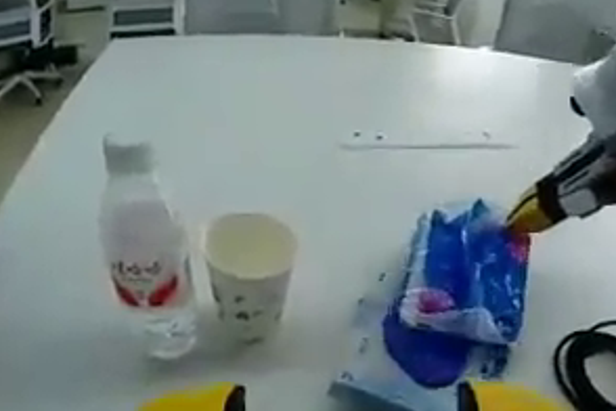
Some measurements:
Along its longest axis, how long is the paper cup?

About 0.097 meters, I think.

